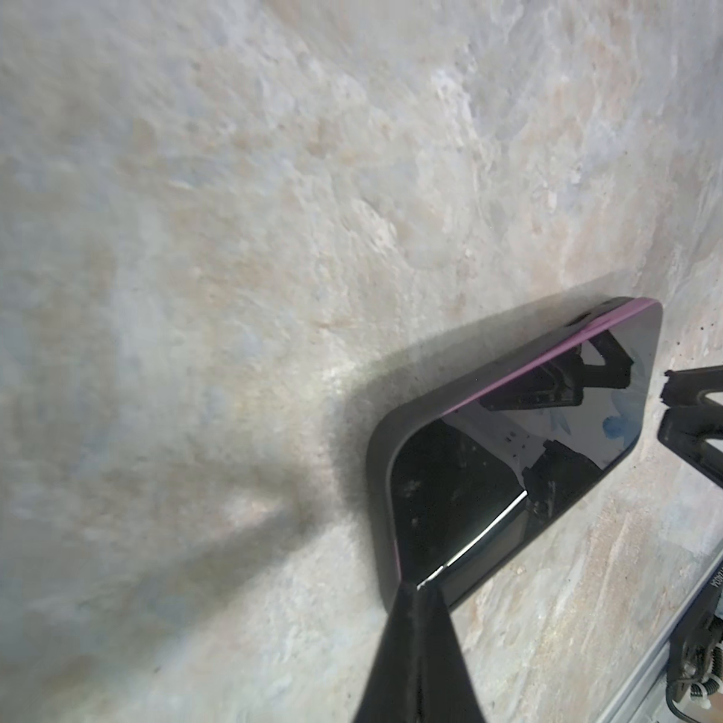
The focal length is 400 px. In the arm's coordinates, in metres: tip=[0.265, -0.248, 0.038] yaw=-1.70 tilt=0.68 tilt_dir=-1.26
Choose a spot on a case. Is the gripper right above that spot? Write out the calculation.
Case: pixel (379, 488)
Spot straight below the gripper: (354, 542)
Gap right in the picture: about 0.004 m
Gap up in the picture: about 0.019 m
Picture right, in the arm's axes = (cos(yaw), sin(yaw)) = (cos(-1.70), sin(-1.70)) = (-0.129, -0.992)
Picture up, in the arm's axes = (-sin(yaw), cos(yaw)) = (0.992, -0.129)
Move = gap right * picture right + gap up * picture up = 0.004 * (-0.129, -0.992) + 0.019 * (0.992, -0.129) = (0.018, -0.006) m
Target = tip + move = (0.265, -0.248) + (0.018, -0.006) = (0.283, -0.254) m
Length of the move = sqrt(0.018^2 + (-0.006)^2) = 0.019 m
Lined up (within 0.02 m)? 0.019 < 0.02, so yes
